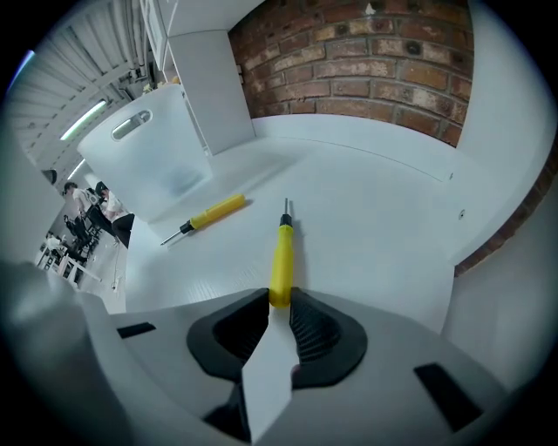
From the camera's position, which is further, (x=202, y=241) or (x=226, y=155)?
(x=226, y=155)

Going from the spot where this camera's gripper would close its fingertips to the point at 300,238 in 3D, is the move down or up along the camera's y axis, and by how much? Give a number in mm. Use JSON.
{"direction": "up", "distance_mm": 37}

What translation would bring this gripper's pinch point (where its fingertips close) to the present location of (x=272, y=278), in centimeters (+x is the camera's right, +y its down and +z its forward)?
(0.1, -0.3, 1.1)

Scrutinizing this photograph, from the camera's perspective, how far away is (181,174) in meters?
0.26

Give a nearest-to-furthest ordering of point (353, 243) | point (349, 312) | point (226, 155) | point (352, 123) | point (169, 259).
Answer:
point (349, 312)
point (353, 243)
point (169, 259)
point (352, 123)
point (226, 155)

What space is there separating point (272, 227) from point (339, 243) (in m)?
0.08

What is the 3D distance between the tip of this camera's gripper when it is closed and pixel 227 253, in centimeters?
7.7

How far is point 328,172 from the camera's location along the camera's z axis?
0.769 feet

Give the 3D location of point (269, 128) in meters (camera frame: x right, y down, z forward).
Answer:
(-0.038, -0.386, 0.460)

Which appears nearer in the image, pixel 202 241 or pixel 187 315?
pixel 187 315

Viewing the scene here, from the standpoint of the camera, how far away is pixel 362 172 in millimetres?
217

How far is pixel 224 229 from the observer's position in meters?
0.18

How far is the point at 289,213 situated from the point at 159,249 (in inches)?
9.21

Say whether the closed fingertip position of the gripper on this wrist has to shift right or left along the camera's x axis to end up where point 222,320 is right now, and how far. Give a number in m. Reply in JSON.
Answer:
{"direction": "left", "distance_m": 0.023}

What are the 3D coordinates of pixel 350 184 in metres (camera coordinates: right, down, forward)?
(0.119, -0.068, 0.200)

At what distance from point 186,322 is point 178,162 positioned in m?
0.31

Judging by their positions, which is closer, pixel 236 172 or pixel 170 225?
pixel 170 225

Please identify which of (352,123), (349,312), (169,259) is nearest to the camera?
(349,312)

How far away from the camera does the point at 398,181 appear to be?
0.19 m

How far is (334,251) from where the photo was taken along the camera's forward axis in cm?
13.3

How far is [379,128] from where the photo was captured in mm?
217

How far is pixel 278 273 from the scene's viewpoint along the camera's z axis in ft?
0.39

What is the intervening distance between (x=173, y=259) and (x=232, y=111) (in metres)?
0.57

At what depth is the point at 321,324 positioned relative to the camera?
0.212 ft

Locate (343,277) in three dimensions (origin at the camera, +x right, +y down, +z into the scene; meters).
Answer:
(0.062, 0.051, 0.114)

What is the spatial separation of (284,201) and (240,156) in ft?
0.96

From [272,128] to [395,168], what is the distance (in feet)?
1.46
